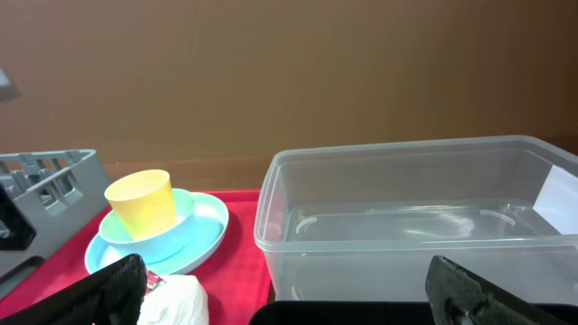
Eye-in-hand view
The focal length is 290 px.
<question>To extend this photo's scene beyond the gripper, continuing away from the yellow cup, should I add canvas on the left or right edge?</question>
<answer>Right</answer>
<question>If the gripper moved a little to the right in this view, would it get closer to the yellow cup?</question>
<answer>No</answer>
